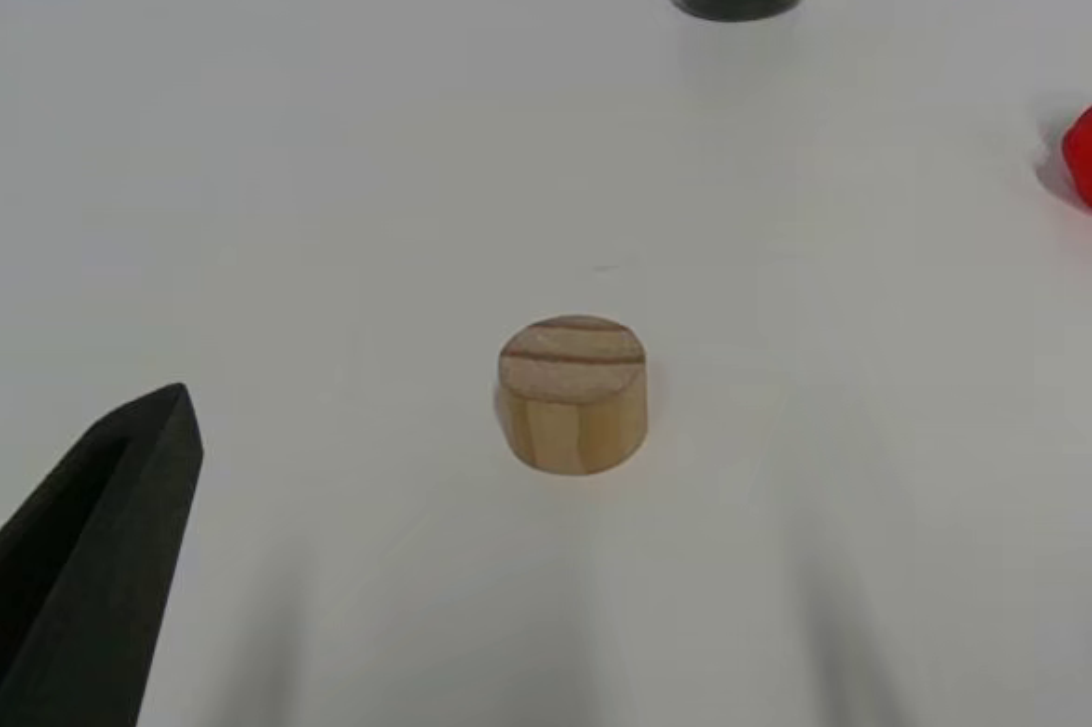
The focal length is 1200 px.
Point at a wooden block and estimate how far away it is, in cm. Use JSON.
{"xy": [570, 359], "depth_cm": 25.8}
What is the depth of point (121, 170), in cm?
38.6
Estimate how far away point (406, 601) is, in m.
0.24
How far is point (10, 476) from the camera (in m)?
0.28
